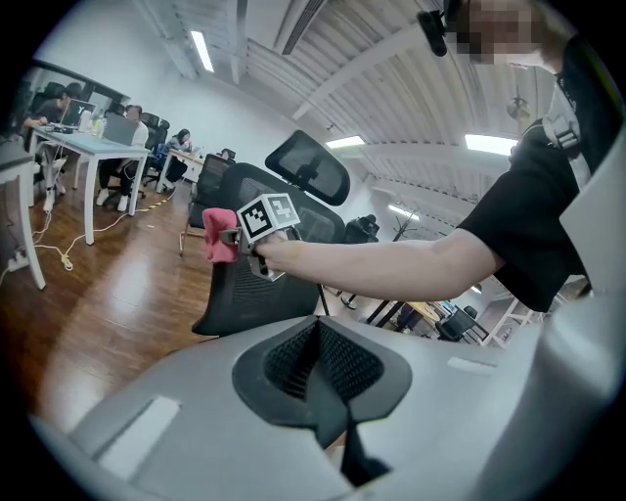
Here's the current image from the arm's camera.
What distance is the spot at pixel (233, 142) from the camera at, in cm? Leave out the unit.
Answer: 271.0
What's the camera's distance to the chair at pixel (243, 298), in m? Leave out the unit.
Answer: 0.404
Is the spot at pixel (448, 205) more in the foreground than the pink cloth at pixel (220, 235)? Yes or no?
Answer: No
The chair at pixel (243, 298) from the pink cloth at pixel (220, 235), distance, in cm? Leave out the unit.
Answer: 20.6
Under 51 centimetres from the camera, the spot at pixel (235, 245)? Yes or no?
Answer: Yes
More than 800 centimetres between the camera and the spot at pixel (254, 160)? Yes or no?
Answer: No
